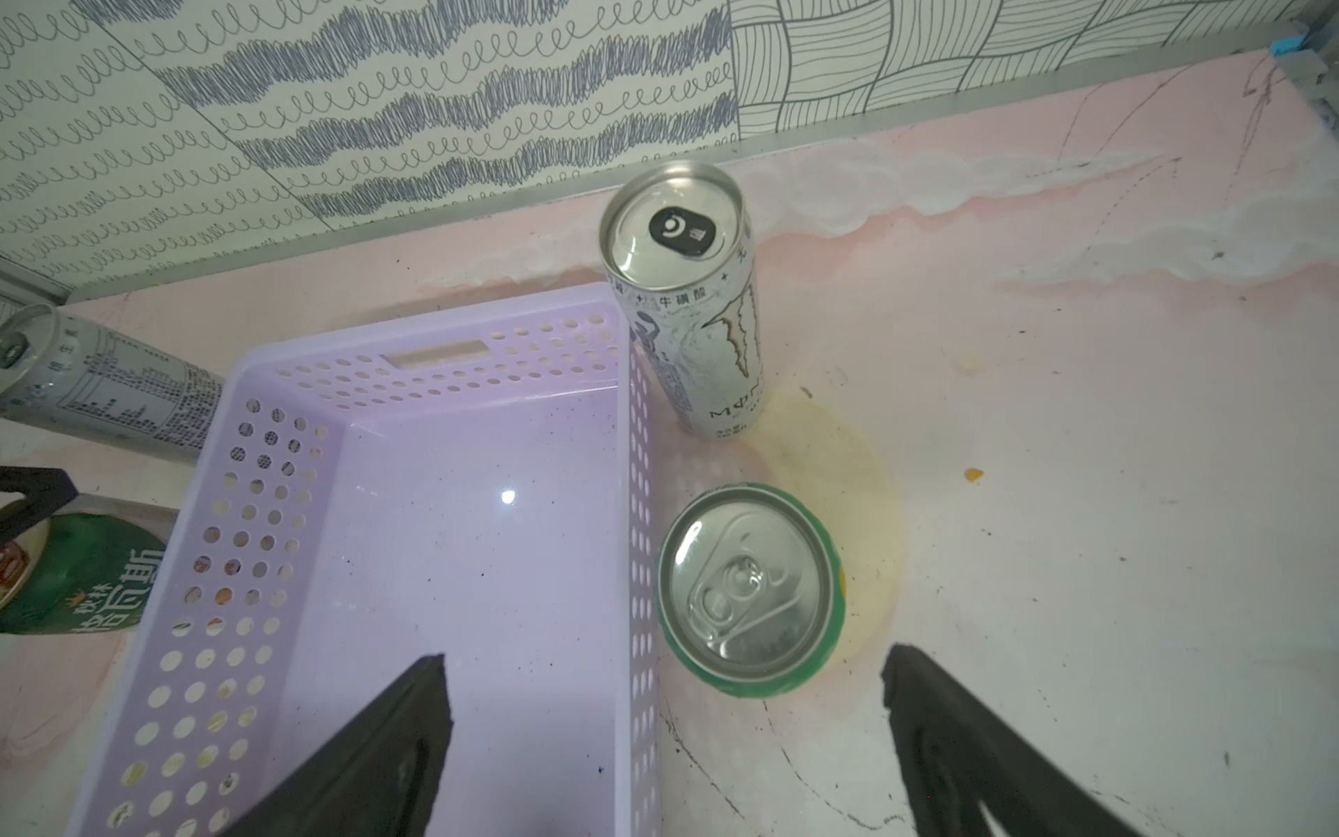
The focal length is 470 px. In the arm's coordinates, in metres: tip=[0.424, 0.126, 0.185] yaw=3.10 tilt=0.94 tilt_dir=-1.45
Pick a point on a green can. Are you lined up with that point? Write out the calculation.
Green can: at (749, 587)
Where the gripper would land, going straight down: (703, 671)
Gap right in the picture ≈ 0.015 m
Gap up in the picture ≈ 0.022 m
Picture right, in the arm's axes = (cos(yaw), sin(yaw)) = (cos(3.10), sin(3.10)) = (-0.999, 0.042)
Picture up, in the arm's axes = (-sin(yaw), cos(yaw)) = (-0.042, -0.999)
Move = gap right * picture right + gap up * picture up = 0.015 * (-0.999, 0.042) + 0.022 * (-0.042, -0.999) = (-0.016, -0.021) m
Target = tip + move = (0.424, 0.126) + (-0.016, -0.021) = (0.408, 0.105) m
Distance to move = sqrt((-0.016)^2 + (-0.021)^2) = 0.026 m
Lined up (within 0.02 m)? 0.026 >= 0.02, so no
